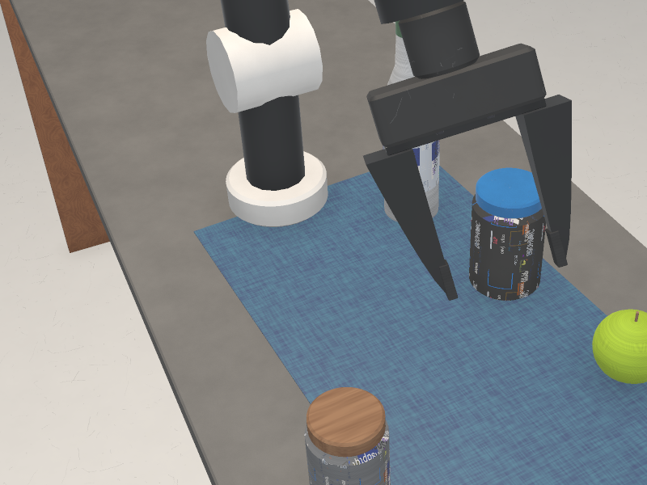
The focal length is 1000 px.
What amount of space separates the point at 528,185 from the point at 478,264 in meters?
0.092

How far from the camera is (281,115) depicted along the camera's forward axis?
103.4 centimetres

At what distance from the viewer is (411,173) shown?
650 mm

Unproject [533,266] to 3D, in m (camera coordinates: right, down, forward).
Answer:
(0.201, 0.023, 0.954)

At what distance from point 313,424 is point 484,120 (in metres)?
0.254

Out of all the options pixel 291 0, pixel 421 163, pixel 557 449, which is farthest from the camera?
pixel 291 0

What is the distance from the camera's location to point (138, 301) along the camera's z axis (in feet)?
3.328

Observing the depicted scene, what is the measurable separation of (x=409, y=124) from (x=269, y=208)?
1.486ft

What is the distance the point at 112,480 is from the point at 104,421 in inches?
5.33

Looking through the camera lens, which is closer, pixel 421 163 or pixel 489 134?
pixel 421 163

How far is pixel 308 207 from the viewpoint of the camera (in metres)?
1.089

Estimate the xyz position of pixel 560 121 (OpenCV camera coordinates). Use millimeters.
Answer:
(152, -78, 642)

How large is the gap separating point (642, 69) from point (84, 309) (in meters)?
1.571

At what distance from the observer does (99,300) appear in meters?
2.018

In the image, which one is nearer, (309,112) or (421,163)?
(421,163)

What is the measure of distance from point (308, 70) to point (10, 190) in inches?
59.98

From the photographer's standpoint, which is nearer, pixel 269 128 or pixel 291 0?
pixel 269 128

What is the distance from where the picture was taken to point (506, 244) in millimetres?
929

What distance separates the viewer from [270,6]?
96.9 centimetres

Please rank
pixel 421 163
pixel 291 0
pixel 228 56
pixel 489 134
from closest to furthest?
pixel 228 56 → pixel 421 163 → pixel 489 134 → pixel 291 0

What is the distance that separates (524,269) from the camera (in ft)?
3.115

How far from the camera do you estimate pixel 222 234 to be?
1089mm

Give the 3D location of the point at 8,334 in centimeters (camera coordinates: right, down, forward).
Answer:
(-61.7, 18.0, 195.4)
